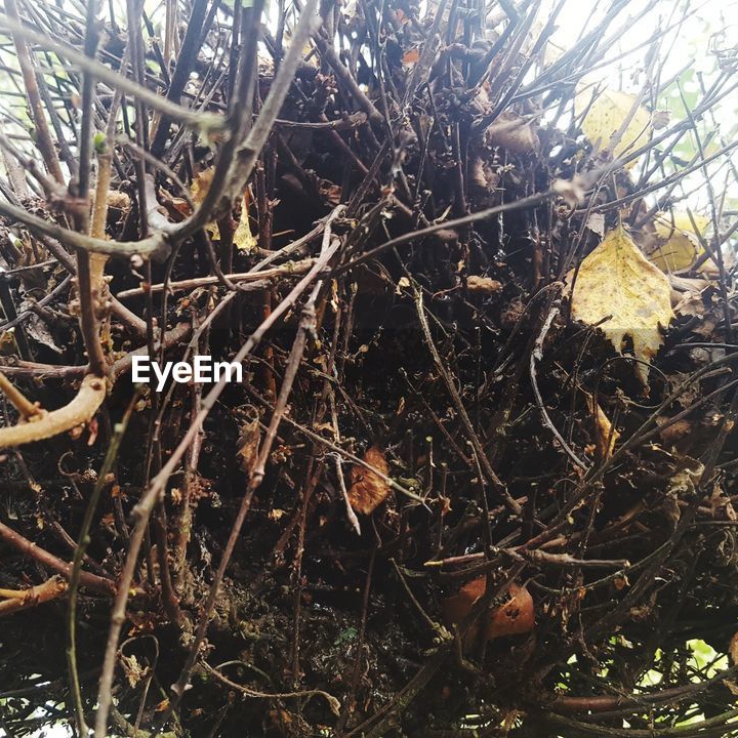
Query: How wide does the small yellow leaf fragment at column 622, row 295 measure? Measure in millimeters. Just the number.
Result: 35
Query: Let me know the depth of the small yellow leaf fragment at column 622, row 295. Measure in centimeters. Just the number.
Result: 28.0
